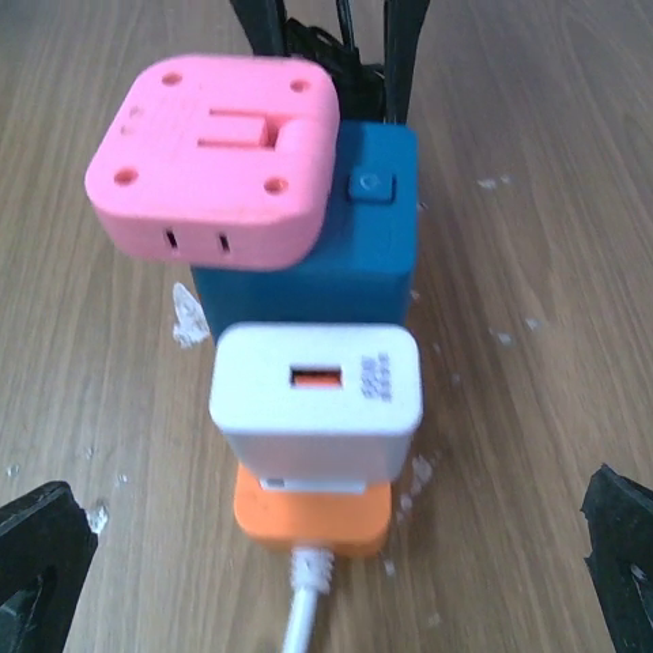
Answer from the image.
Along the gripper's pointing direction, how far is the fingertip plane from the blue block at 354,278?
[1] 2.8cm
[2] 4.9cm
[2] 4.9cm
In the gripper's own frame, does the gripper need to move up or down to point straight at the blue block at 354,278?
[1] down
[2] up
[2] up
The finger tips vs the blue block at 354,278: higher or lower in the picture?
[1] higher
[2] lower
[2] lower
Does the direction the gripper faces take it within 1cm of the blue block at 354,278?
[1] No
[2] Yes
[1] No
